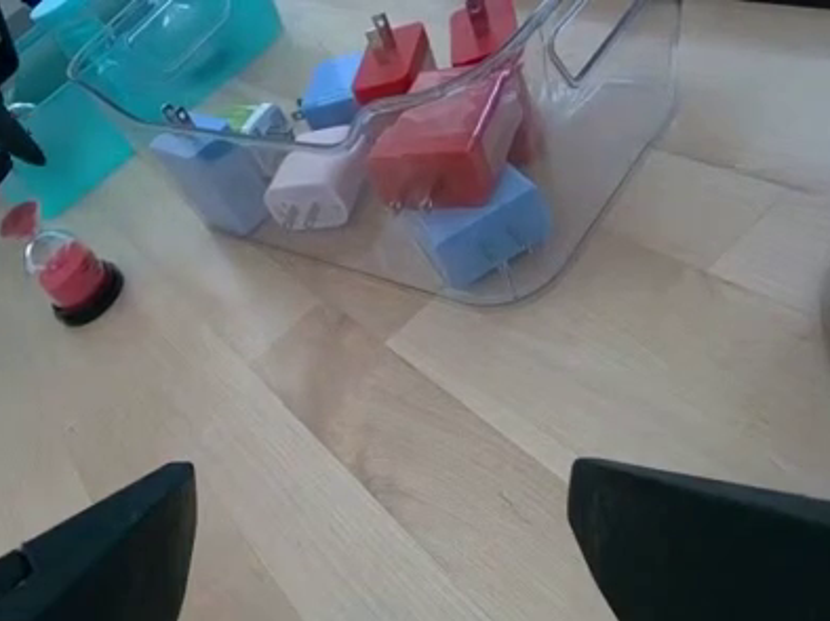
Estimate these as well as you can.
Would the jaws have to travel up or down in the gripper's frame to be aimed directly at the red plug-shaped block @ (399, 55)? In the gripper frame, pointing straight at the red plug-shaped block @ (399, 55) requires the gripper to move up.
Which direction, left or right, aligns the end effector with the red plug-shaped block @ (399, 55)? To grasp the red plug-shaped block @ (399, 55), the jaws have to slide right.
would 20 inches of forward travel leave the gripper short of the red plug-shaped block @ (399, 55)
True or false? false
